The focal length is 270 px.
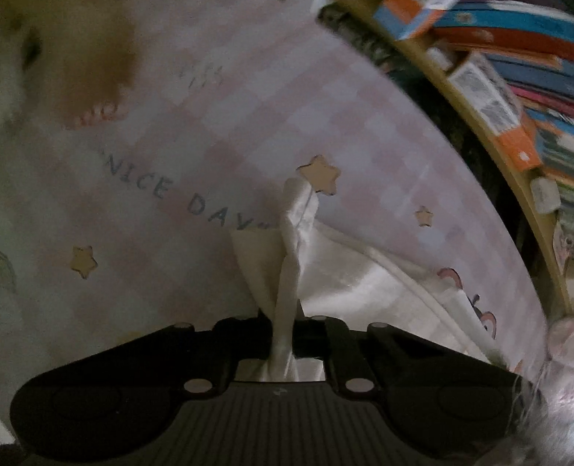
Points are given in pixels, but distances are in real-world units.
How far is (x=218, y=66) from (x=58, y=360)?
29.6cm

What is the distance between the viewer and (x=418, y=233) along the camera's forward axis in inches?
9.08

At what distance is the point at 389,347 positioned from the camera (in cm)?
7.1

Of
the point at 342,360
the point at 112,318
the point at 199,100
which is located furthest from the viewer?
the point at 199,100

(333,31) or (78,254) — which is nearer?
(78,254)

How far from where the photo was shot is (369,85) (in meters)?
0.247

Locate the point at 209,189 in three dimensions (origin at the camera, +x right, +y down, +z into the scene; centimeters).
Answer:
(-5.8, -3.2, 19.8)

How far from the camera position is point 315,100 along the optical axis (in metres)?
0.229

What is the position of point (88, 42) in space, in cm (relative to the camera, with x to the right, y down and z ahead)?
(-22.0, -21.9, 19.2)

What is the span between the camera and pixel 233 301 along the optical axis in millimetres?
189

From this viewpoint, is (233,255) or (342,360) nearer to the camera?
(342,360)

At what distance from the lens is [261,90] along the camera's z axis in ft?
0.722

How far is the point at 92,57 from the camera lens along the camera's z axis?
0.191m

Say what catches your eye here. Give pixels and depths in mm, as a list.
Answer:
- printed play mat (147, 223): 185 mm
- tan star (320, 175): 218 mm

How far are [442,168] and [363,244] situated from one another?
5.68 inches

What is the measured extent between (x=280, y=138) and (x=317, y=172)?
0.134 ft

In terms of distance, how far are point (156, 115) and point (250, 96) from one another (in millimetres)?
82

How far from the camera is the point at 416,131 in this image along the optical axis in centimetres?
25.0
